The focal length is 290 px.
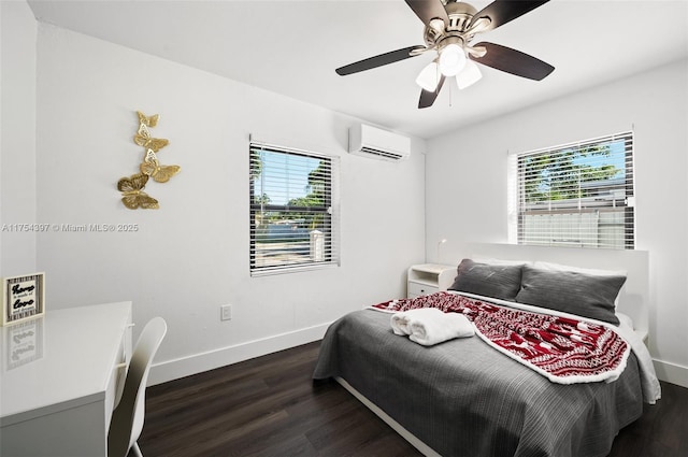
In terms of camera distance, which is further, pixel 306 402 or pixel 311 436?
pixel 306 402

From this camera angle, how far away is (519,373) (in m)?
1.36

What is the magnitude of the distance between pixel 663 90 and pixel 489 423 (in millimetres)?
2936

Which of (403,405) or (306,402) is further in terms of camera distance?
(306,402)

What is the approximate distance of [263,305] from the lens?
278 centimetres

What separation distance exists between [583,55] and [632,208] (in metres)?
1.37

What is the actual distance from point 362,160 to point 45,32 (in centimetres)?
273

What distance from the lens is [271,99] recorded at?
279cm

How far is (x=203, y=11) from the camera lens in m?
1.76

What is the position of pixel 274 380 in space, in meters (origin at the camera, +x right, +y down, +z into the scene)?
(-0.55, 1.21, 2.32)

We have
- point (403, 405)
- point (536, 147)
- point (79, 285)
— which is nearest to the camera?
point (403, 405)

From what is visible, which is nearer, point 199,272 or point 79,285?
point 79,285

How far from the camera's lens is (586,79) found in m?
2.52

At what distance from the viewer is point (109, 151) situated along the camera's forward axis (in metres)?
2.04

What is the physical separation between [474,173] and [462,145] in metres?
0.42

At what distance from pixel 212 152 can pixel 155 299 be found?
49.6 inches

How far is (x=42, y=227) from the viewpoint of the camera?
6.04ft

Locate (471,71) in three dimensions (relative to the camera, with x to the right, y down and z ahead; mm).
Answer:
(757, -933, 1727)

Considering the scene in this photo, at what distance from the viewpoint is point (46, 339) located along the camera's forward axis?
3.61 ft

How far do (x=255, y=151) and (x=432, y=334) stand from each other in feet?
7.23

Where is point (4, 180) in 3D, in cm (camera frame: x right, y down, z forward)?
(-172, -25, 148)

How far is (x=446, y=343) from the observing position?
1.72m

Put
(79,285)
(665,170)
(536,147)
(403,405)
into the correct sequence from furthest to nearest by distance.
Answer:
(536,147) > (665,170) > (79,285) > (403,405)
